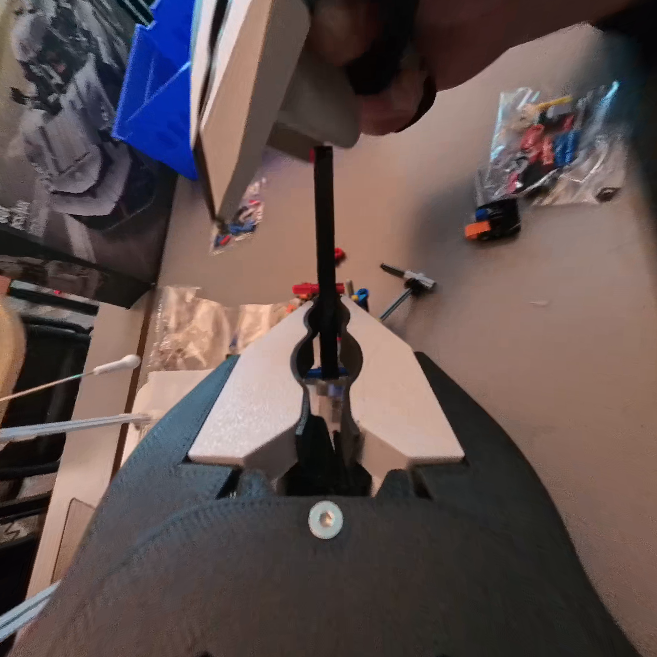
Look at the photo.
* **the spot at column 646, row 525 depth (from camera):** 13 cm
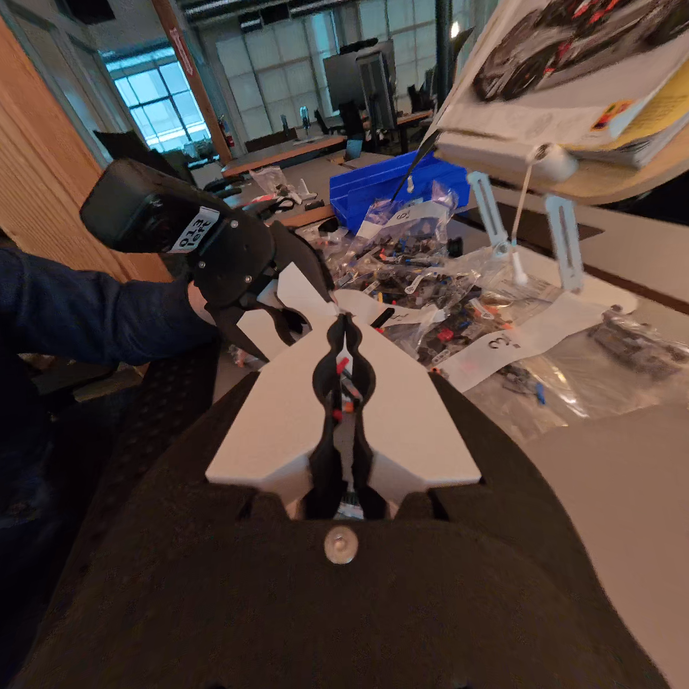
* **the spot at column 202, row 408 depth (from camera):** 33 cm
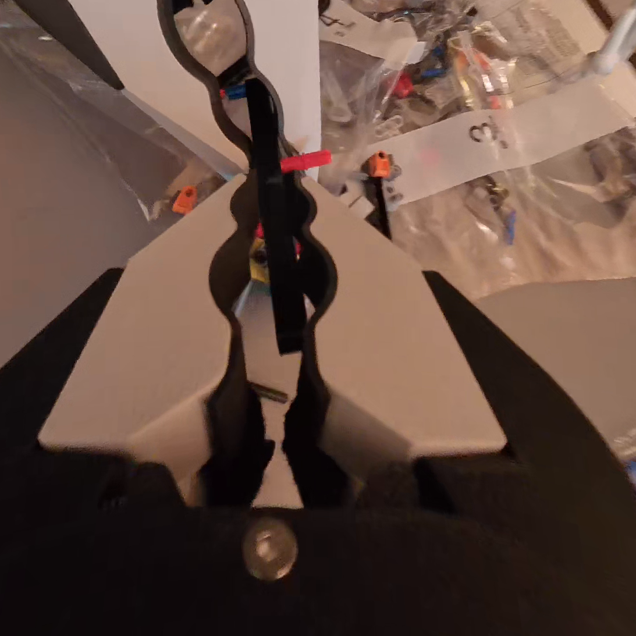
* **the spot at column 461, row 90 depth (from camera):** 29 cm
